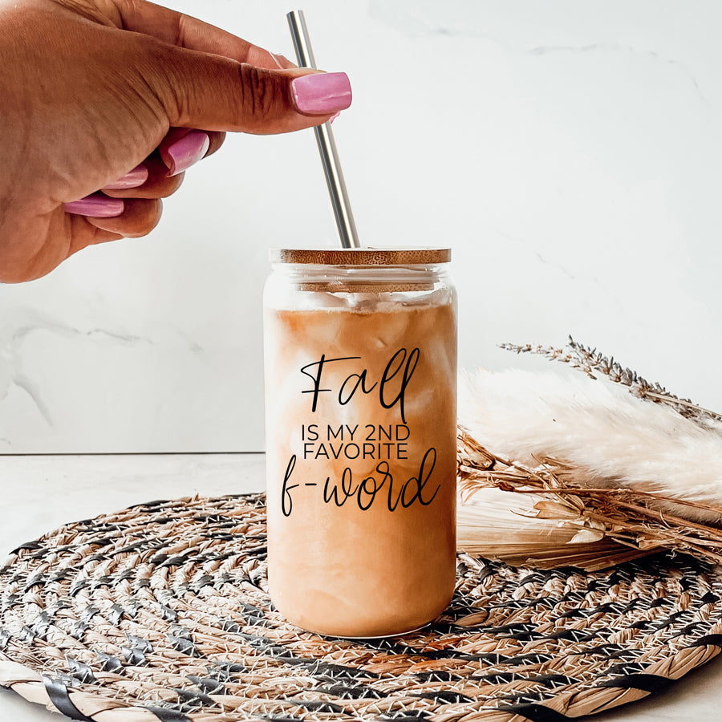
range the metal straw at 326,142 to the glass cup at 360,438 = 124mm
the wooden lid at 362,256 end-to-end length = 67mm
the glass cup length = 144mm
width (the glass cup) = 70mm
